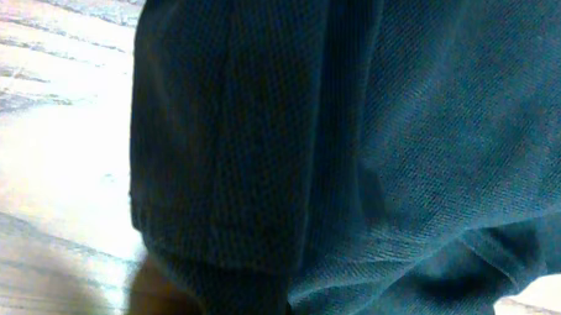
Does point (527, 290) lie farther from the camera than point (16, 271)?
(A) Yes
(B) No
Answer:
(A) Yes
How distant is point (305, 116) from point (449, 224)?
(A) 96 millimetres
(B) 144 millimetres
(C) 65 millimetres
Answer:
(A) 96 millimetres
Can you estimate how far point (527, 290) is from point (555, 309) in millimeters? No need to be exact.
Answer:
24 millimetres
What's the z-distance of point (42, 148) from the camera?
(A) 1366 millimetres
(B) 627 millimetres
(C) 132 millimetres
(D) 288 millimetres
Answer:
(C) 132 millimetres
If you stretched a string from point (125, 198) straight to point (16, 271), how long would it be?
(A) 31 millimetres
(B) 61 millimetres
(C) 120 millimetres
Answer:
(B) 61 millimetres
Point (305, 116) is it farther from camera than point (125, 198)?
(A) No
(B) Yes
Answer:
(A) No
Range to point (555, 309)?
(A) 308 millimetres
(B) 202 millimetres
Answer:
(B) 202 millimetres
